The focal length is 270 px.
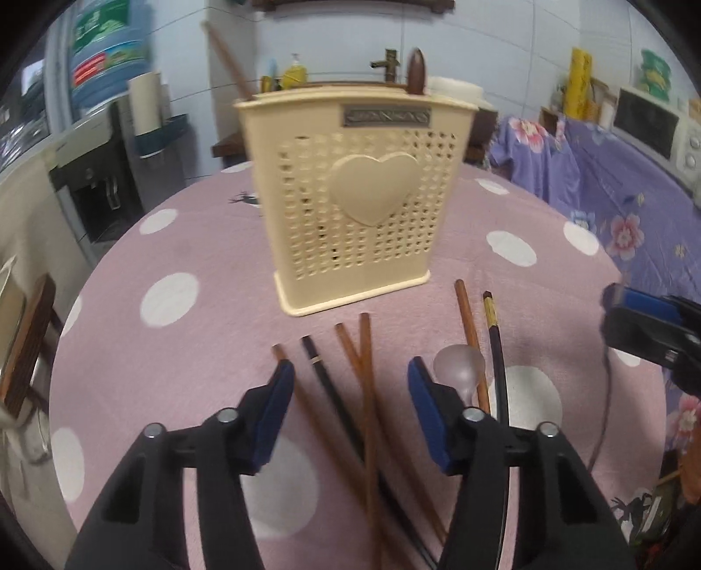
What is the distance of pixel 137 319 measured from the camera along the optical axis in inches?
7.84

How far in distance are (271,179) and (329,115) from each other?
44mm

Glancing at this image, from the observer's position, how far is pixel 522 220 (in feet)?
1.097

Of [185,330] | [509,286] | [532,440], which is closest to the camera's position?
[532,440]

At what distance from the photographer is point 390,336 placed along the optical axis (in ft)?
0.648

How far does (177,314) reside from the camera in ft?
0.674

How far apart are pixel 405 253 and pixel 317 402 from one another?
128 mm

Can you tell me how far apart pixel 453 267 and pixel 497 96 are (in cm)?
116.1

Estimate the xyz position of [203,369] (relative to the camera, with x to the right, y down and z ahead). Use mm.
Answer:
(-109, 55, 172)

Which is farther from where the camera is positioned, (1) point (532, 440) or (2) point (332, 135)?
(2) point (332, 135)

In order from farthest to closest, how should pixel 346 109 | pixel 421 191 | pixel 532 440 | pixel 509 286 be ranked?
1. pixel 509 286
2. pixel 421 191
3. pixel 346 109
4. pixel 532 440

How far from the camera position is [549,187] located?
59.3cm

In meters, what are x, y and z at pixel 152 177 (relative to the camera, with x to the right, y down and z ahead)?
(-0.583, -0.343, 0.572)

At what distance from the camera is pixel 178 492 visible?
0.169 ft

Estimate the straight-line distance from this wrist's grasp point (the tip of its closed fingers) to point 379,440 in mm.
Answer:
57

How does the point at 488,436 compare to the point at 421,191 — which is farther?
the point at 421,191

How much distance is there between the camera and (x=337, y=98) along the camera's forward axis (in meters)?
0.103

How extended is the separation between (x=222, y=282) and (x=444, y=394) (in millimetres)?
218

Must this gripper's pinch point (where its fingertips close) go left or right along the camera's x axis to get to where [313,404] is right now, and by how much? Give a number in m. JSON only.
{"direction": "left", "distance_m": 0.024}

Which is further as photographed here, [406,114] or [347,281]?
[347,281]

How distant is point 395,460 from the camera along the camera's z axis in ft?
0.441

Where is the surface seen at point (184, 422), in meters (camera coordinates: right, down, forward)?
(-0.113, 0.087, 0.142)

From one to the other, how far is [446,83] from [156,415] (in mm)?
805

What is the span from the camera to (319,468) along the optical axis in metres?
0.131

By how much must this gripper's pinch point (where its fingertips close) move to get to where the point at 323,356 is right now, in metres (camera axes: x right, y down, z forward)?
(-0.019, 0.008, 0.055)

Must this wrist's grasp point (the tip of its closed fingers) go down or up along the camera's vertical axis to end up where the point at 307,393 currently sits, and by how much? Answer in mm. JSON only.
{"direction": "down", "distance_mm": 29}

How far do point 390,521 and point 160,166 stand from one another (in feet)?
2.820
